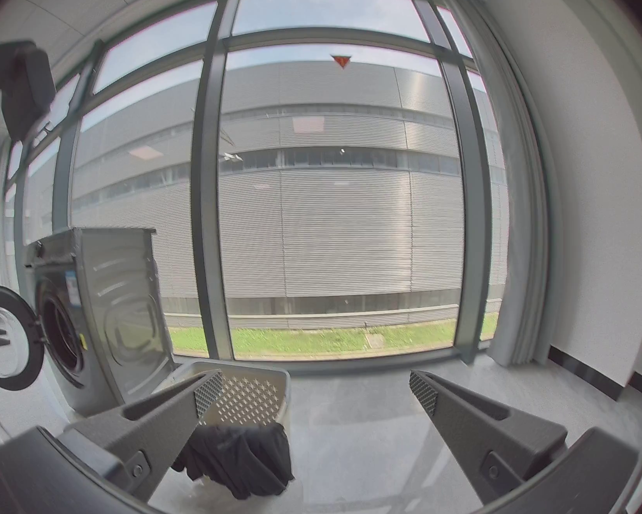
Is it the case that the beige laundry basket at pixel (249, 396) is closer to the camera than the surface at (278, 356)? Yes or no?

yes

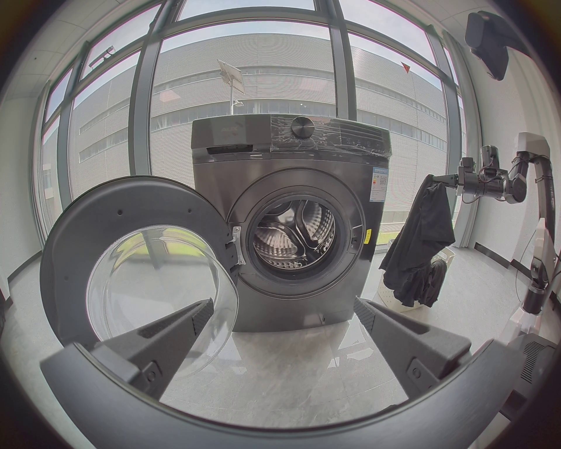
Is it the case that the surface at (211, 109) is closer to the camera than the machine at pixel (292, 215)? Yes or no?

no

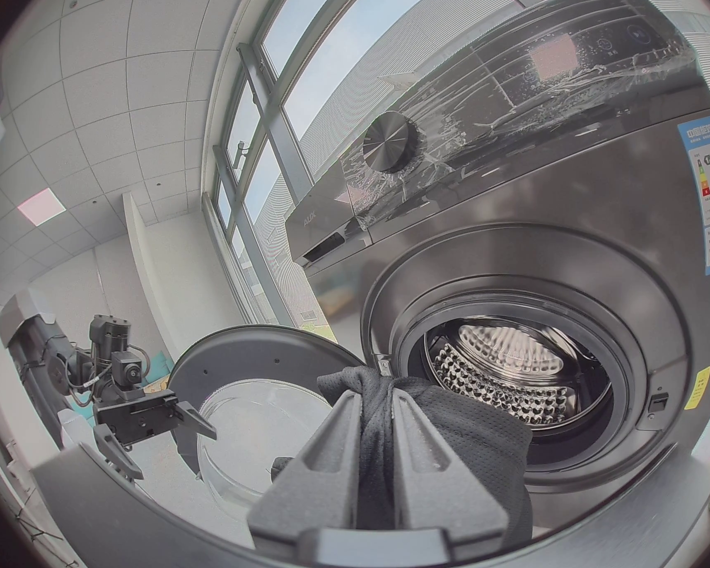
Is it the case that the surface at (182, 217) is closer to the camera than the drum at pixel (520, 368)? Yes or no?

no

